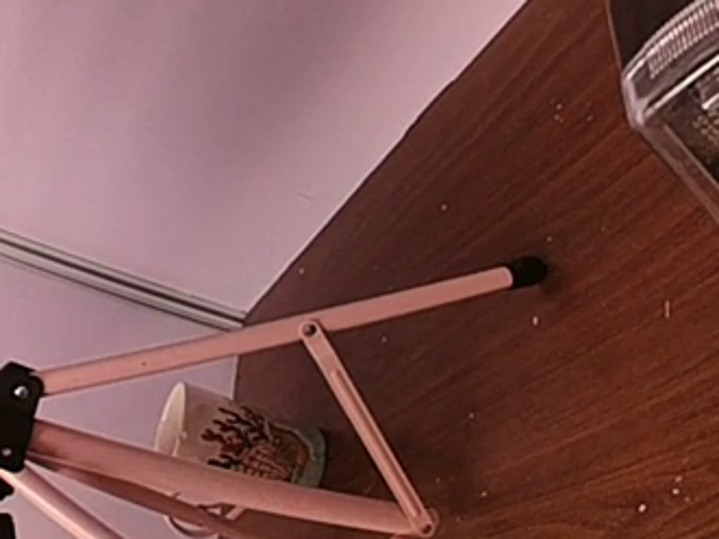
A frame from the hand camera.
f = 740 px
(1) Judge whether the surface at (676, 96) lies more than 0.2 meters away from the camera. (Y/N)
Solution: N.
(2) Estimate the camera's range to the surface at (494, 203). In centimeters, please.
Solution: The camera is 53.5 centimeters from the surface at (494, 203).
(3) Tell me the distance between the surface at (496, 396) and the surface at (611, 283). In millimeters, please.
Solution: My estimate is 111 millimeters.
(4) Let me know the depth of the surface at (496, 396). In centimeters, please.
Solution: It's 46.0 centimeters away.
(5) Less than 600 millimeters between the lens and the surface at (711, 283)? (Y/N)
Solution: Y.
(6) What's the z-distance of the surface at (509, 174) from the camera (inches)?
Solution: Looks like 20.8 inches.
